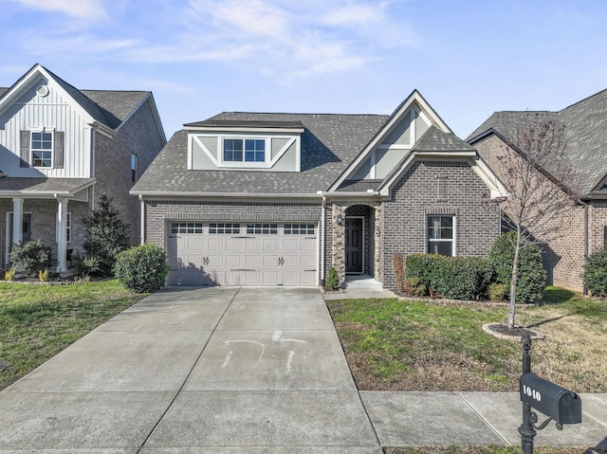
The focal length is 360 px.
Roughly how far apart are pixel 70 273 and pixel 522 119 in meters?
22.4

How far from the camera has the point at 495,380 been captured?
563cm

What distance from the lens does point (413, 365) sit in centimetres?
618

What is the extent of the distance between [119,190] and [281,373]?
55.4 ft

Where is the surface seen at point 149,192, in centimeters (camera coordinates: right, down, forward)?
(-559, -124, 1316)

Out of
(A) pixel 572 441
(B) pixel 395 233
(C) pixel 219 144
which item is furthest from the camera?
(C) pixel 219 144

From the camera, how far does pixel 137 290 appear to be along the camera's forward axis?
476 inches

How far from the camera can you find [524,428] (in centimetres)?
307

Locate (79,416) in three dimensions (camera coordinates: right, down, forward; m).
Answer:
(-2.85, 2.41, 4.60)

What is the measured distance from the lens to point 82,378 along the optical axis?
571 cm

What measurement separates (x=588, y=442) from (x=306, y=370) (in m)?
3.71

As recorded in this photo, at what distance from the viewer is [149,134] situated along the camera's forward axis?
2283 centimetres

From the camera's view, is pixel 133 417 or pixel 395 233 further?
pixel 395 233

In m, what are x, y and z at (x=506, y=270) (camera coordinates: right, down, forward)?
(6.03, 1.29, 10.73)

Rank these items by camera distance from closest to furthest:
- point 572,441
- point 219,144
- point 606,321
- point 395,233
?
point 572,441
point 606,321
point 395,233
point 219,144

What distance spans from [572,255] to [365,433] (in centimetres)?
1330

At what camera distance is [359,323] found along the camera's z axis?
8.60 metres

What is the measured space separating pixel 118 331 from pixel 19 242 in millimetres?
10173

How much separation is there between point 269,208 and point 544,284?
9.11 metres

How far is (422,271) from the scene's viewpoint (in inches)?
441

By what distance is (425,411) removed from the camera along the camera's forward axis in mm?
4723

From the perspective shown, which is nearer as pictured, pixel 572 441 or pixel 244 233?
pixel 572 441

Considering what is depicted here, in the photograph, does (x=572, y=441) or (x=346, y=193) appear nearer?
(x=572, y=441)
